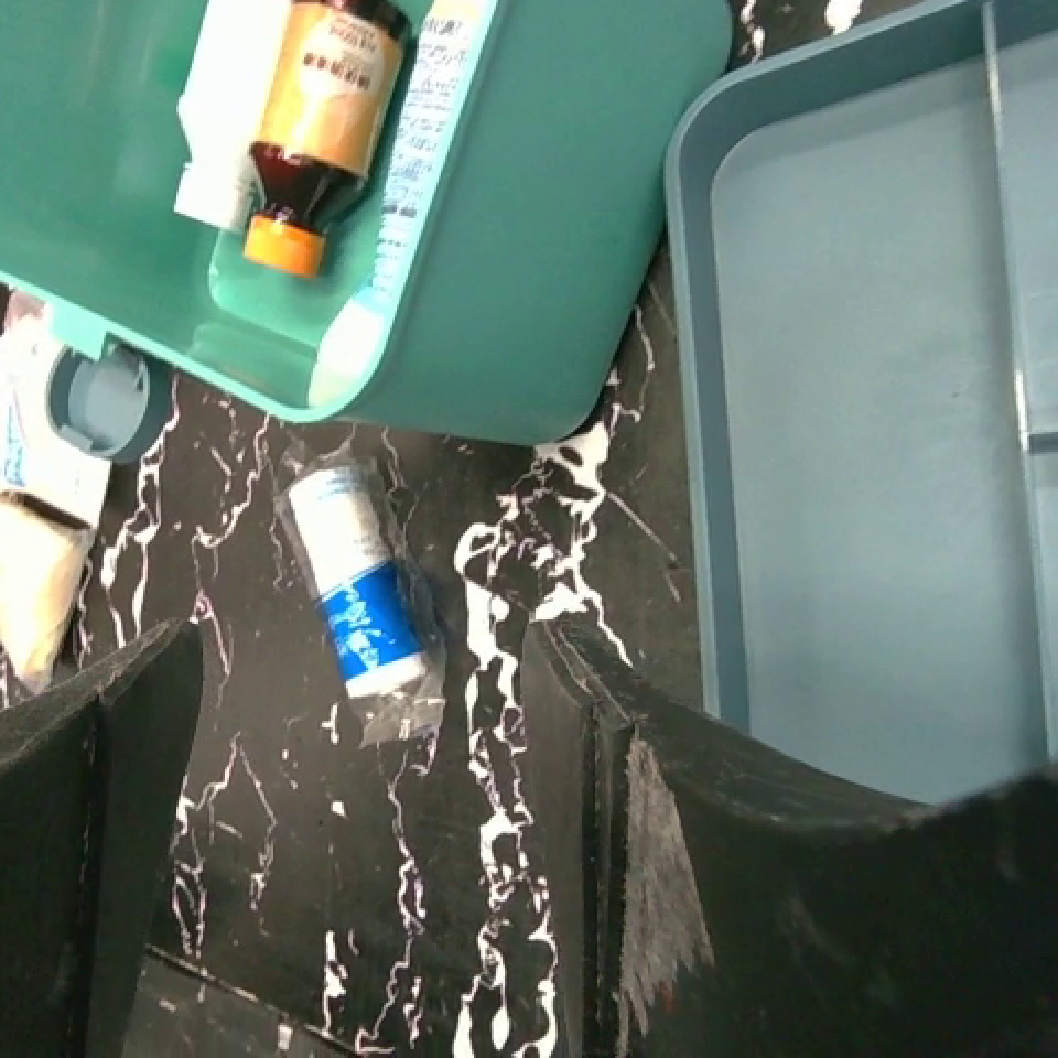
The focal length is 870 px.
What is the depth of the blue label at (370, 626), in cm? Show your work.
Actual span ≈ 3.2 cm
Edges: (356, 579), (382, 665)
Apparent span = √((382 - 356)² + (665 - 579)²) = 90 px
Distance = focal length × actual span / apparent span = 870 × 3.2 / 90 = 30.9 cm
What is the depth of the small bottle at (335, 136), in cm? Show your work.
Actual span ≈ 4.1 cm
Edges: (263, 116), (375, 147)
Apparent span = √((375 - 263)² + (147 - 116)²) = 116 px
Distance = focal length × actual span / apparent span = 870 × 4.1 / 116 = 30.7 cm
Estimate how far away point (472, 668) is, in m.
0.315
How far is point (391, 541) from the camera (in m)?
0.332
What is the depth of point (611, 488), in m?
0.283
